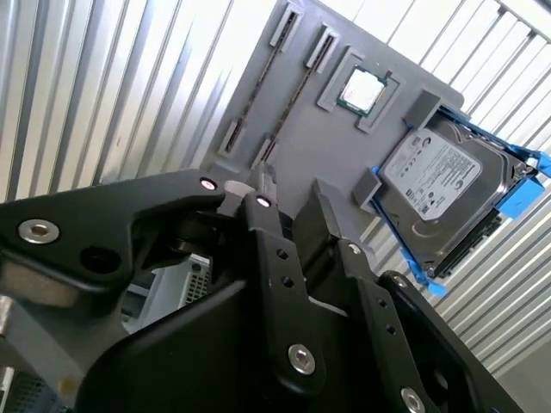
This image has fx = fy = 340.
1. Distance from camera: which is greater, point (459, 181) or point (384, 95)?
point (384, 95)
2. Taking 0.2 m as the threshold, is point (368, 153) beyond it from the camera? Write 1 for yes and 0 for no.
1
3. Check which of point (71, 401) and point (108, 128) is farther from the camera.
point (108, 128)
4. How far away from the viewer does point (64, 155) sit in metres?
0.356
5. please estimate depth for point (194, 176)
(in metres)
0.109
